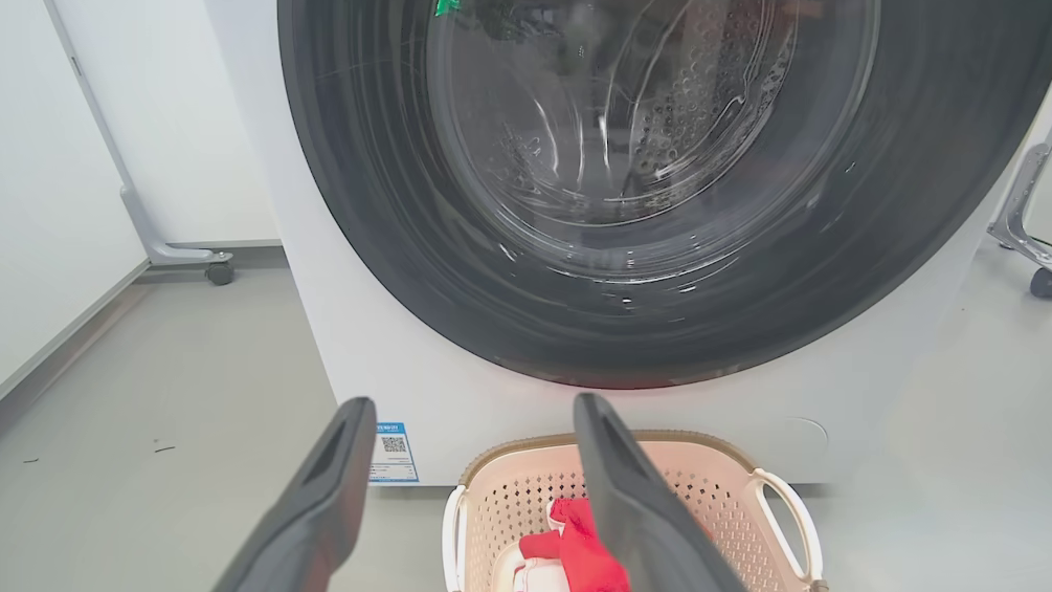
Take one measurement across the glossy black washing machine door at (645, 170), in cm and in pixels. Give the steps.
Real size ≈ 44.6 cm
Edge pixels: (311, 170), (1000, 170)
Apparent size = 1000 − 311 = 689 px
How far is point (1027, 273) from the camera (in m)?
0.894
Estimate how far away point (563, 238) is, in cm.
44.3
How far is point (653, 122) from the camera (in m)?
0.398
